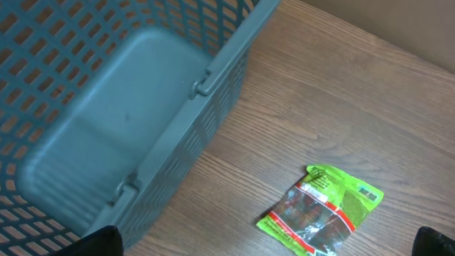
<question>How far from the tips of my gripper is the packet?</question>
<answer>Estimated at 14.5 inches.</answer>
